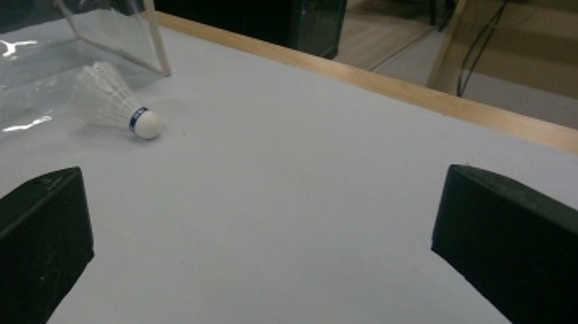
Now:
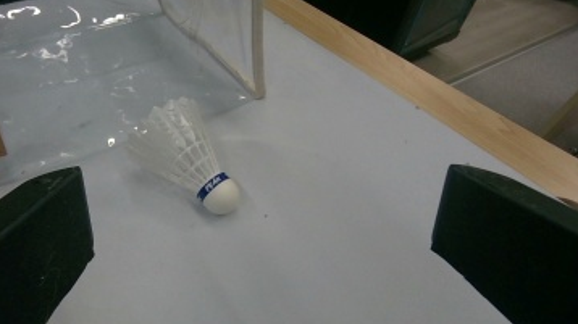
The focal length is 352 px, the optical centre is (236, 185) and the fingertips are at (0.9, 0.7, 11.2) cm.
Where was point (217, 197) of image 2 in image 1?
[144, 122]
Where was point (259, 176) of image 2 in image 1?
[175, 116]
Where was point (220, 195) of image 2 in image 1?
[146, 120]
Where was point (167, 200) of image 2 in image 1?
[106, 139]
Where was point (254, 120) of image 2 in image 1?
[166, 88]
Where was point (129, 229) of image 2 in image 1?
[81, 159]
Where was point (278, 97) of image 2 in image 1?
[182, 73]
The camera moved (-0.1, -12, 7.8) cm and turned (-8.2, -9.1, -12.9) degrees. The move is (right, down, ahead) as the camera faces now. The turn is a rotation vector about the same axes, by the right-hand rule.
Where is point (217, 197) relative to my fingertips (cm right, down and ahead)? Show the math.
Match in image 1: (144, 122)
Lens distortion: small
Without the rotation = (144, 122) rotated by (8.2, 9.1, 12.9) degrees = (221, 58)
Parallax in y = 58 - 197 = -139 px
Pixels from centre = 58 - 185 = -127 px
Depth = (focal length * move down - pixels from centre * move ahead) / parallax = (352 * (-12) - (-127) * 7.8) / (-139) = (-4224 - (-990.6)) / (-139) = -3233.4 / (-139) = 23.3 cm
Right of the camera = (x - centre x) * depth / focal length = (217 - 236) * 23.3 / 352 = -1.3 cm
Down from the camera = (y - centre y) * depth / focal length = (197 - 185) * 23.3 / 352 = 0.8 cm
From the fingertips = (right, down, depth) - fingertips = (-1.3, 0.8, 23.3) - (0.9, 0.7, 11.2) = (-2.2, 0.1, 12.1) cm
Is that point where the fingertips would close? no
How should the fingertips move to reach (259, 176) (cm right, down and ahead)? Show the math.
Match in image 1: (175, 116)
Lens distortion: small
Without the rotation = (175, 116) rotated by (8.2, 9.1, 12.9) degrees = (253, 57)
Parallax in y = 57 - 176 = -119 px
Pixels from centre = 57 - 185 = -128 px
Depth = (focal length * move down - pixels from centre * move ahead) / parallax = (352 * (-12) - (-128) * 7.8) / (-119) = (-4224 - (-998.4)) / (-119) = -3225.6 / (-119) = 27.1 cm
Right of the camera = (x - centre x) * depth / focal length = (259 - 236) * 27.1 / 352 = 1.8 cm
Down from the camera = (y - centre y) * depth / focal length = (176 - 185) * 27.1 / 352 = -0.7 cm
From the fingertips = (right, down, depth) - fingertips = (1.8, -0.7, 27.1) - (0.9, 0.7, 11.2) = (0.9, -1.4, 15.9) cm
Is that point where the fingertips would close? no
